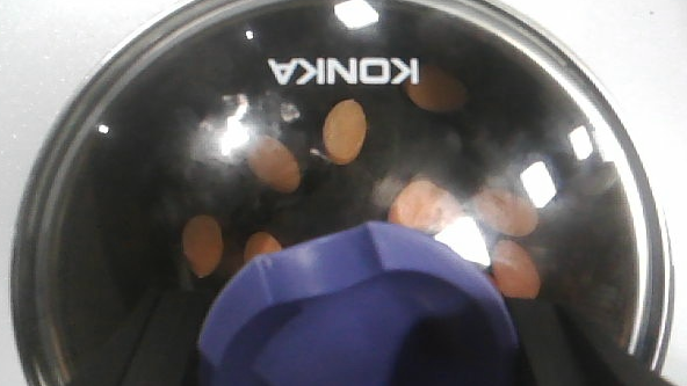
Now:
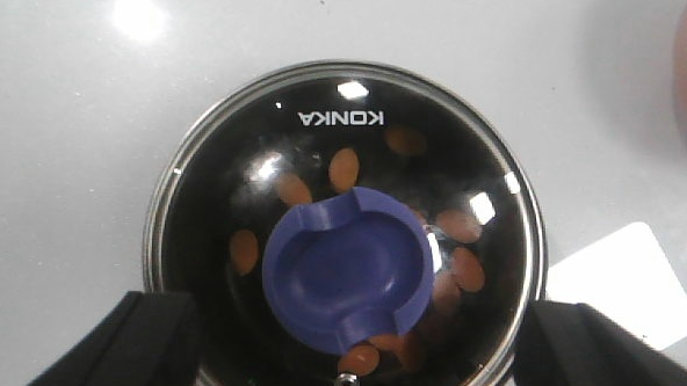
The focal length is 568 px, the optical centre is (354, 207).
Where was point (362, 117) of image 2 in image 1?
[382, 70]
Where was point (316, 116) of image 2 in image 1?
[300, 67]
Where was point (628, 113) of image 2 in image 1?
out of view
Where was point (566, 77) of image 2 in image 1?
out of view
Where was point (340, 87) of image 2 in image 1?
[342, 16]
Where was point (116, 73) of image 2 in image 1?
out of view
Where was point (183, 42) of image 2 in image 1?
out of view
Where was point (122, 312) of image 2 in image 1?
on the gripper
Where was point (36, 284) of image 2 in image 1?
out of view
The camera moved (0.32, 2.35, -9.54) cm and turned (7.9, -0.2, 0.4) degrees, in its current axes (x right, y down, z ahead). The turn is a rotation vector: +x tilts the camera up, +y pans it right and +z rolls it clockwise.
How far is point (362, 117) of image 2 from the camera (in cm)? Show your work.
In image 1: (382, 70)
Lens distortion: small
Corrected for the turn = (382, 70) rotated by (-7.9, 0.2, -0.4) degrees = (383, 150)
Shift in y = 150 − 117 = 33 px
Pixels from centre = 150 − 207 = -57 px
Depth = (focal length × move down − pixels from centre × move ahead) ÷ shift = (568 × 2.35 − (-57) × (-9.54)) ÷ 33 = (1334.8 − 543.78) ÷ 33 = 791.02 ÷ 33 = 24.0 cm
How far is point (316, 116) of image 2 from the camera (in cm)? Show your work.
In image 1: (300, 67)
Lens distortion: small
Corrected for the turn = (300, 67) rotated by (-7.9, 0.2, -0.4) degrees = (303, 148)
Shift in y = 148 − 116 = 32 px
Pixels from centre = 148 − 207 = -59 px
Depth = (focal length × move down − pixels from centre × move ahead) ÷ shift = (568 × 2.35 − (-59) × (-9.54)) ÷ 32 = (1334.8 − 562.86) ÷ 32 = 771.94 ÷ 32 = 24.1 cm
